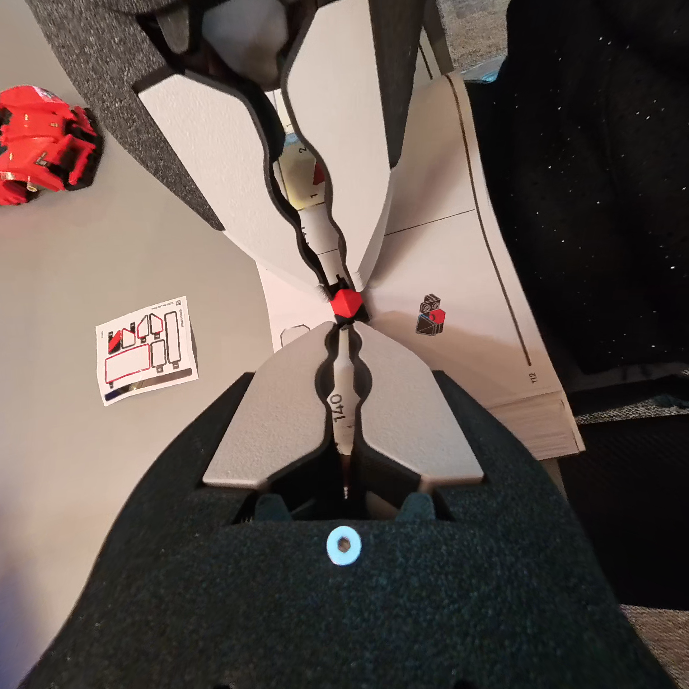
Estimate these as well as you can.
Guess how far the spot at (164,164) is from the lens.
Approx. 0.090 m

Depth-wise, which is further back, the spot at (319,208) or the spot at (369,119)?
The spot at (319,208)

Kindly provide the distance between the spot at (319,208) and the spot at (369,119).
Approx. 0.082 m

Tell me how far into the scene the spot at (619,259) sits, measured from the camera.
Approx. 0.174 m

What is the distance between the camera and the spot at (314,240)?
Approx. 0.163 m

